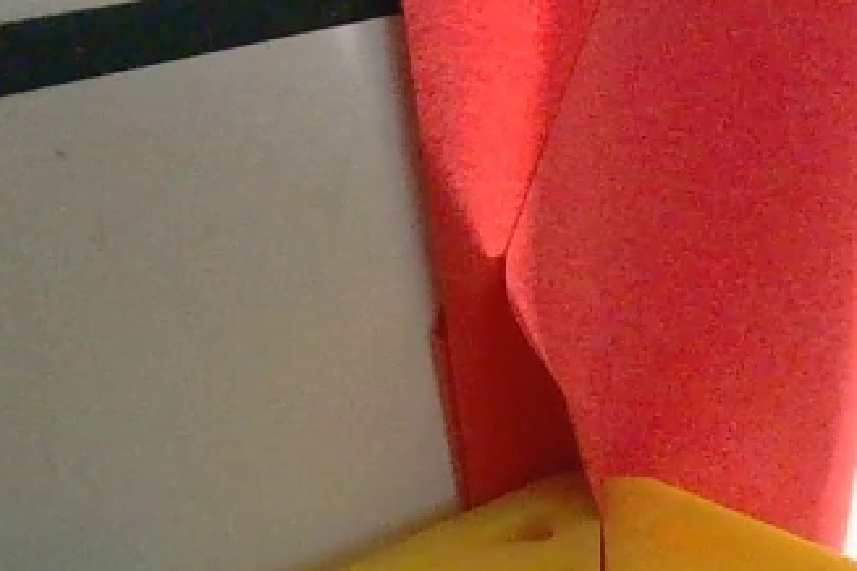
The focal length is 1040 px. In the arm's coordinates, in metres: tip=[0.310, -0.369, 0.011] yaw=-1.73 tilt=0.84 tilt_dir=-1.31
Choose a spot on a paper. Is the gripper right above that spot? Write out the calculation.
Paper: pixel (714, 40)
Where the gripper would land: (569, 517)
Offset right in the image ≈ 0.011 m
Offset up in the image ≈ 0.043 m
Image right, in the arm's axes = (cos(yaw), sin(yaw)) = (cos(-1.73), sin(-1.73)) = (-0.159, -0.987)
Image up, in the arm's axes = (-sin(yaw), cos(yaw)) = (0.987, -0.159)
Move = offset right × image right + offset up × image up = 0.011 × (-0.159, -0.987) + 0.043 × (0.987, -0.159) = (0.041, -0.018) m
Target = tip + move = (0.310, -0.369) + (0.041, -0.018) = (0.351, -0.387) m
Length of the move = √(0.041² + (-0.018)²) = 0.045 m
Lined up (within 0.02 m)? 0.045 ≥ 0.02, so no
